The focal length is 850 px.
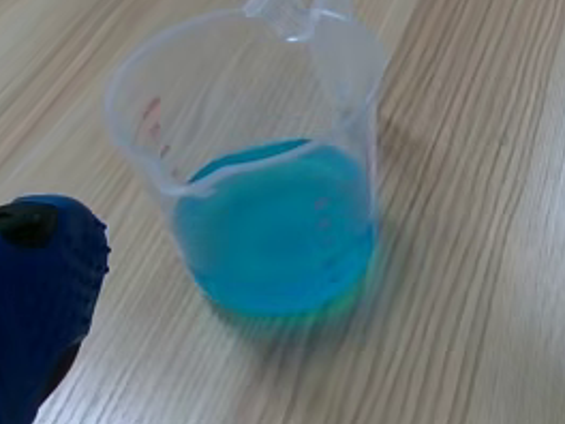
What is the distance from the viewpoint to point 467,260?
0.32 meters

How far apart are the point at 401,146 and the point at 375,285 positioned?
8.1 centimetres

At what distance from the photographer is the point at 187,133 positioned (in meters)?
0.33

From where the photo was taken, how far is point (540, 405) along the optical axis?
27.0 cm

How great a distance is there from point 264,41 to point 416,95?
104 millimetres

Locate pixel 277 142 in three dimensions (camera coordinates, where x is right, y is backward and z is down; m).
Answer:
(-0.001, -0.348, -0.029)

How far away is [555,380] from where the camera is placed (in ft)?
0.91

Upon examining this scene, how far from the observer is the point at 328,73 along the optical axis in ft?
1.05

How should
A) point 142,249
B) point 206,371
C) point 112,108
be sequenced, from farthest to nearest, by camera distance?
1. point 142,249
2. point 206,371
3. point 112,108

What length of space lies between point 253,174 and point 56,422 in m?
0.12

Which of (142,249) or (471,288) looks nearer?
(471,288)

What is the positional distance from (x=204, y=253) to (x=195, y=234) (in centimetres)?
1.1

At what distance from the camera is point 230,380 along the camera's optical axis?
11.85 inches

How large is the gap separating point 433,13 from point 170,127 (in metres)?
0.19

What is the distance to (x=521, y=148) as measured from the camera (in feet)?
1.18

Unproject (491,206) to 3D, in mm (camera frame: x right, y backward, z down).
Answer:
(85, -338, -2)

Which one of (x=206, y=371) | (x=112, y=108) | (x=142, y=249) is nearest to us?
(x=112, y=108)

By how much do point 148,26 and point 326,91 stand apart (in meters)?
0.19

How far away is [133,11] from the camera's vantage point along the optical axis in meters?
0.50

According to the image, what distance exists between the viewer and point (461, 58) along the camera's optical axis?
412mm

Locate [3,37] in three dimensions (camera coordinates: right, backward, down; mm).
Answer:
(-159, -499, -101)

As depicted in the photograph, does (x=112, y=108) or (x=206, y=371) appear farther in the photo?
(x=206, y=371)
